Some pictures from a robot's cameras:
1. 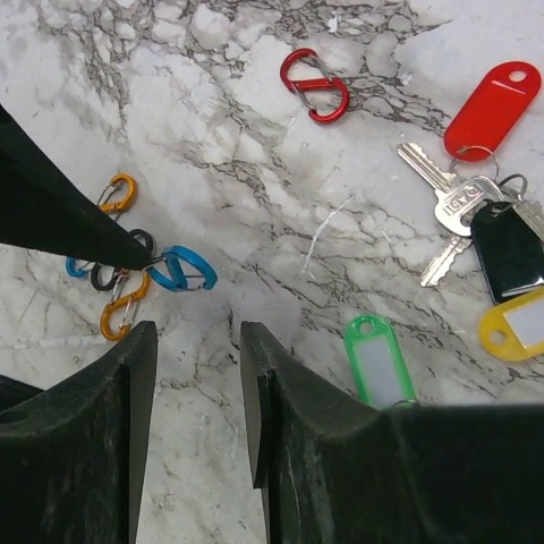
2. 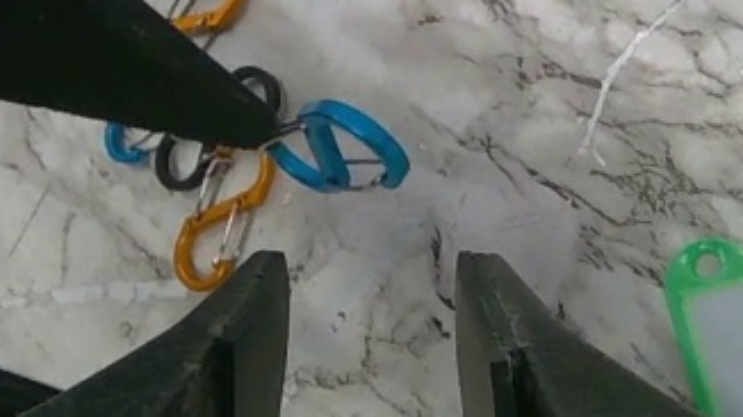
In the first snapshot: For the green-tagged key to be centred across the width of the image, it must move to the left.
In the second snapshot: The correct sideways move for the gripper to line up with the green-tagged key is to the right.
